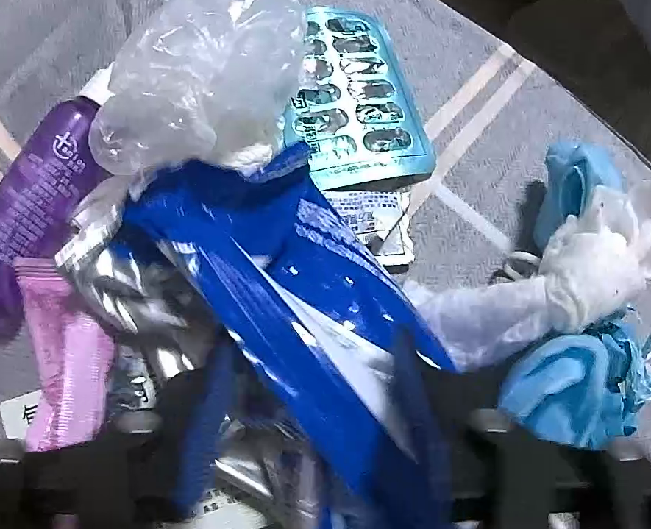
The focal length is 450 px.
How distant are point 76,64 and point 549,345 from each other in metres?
0.242

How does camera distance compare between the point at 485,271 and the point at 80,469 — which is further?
the point at 485,271

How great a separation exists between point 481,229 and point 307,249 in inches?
3.77

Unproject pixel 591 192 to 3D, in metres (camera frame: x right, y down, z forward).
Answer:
(0.102, -0.026, 0.151)

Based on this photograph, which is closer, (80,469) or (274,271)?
(80,469)

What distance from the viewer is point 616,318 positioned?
0.148 m

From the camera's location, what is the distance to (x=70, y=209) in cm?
15.4

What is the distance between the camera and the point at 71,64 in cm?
18.7

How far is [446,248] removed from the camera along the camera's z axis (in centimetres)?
18.9

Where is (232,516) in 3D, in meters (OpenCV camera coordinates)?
(-0.030, 0.084, 0.131)

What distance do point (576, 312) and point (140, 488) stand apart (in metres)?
0.134

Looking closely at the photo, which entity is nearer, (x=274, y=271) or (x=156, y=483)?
(x=156, y=483)

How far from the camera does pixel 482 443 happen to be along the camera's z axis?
74 mm

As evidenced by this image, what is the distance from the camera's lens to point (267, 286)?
0.370 ft

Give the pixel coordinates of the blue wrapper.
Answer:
(291,277)

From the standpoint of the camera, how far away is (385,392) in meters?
0.110

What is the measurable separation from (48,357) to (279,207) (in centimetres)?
9.1

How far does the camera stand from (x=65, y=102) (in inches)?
6.07
